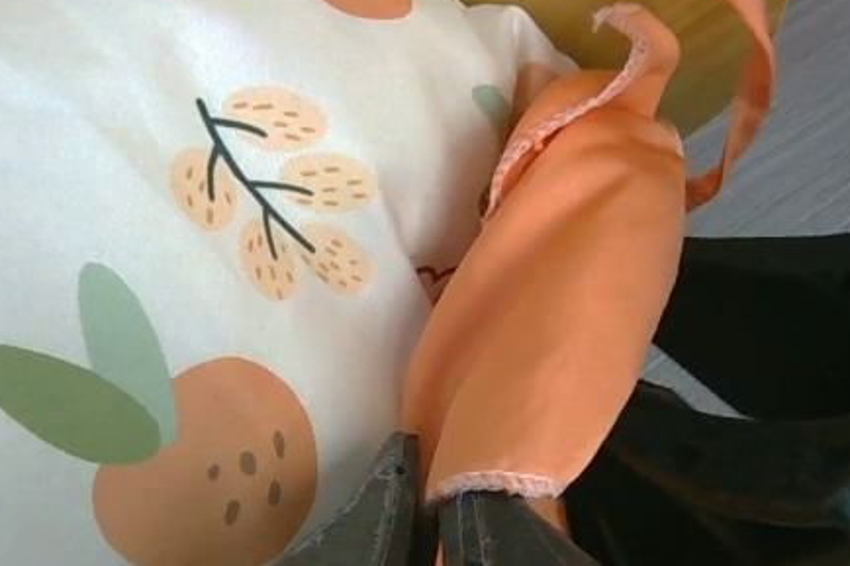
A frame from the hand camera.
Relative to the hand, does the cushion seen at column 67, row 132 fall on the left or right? Left.
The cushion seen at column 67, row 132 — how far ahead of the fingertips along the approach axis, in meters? I'd say 0.032 meters.
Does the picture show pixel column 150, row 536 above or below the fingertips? In the picture, pixel column 150, row 536 is below the fingertips.
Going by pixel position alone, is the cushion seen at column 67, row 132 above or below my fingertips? In the image, the cushion seen at column 67, row 132 is above the fingertips.
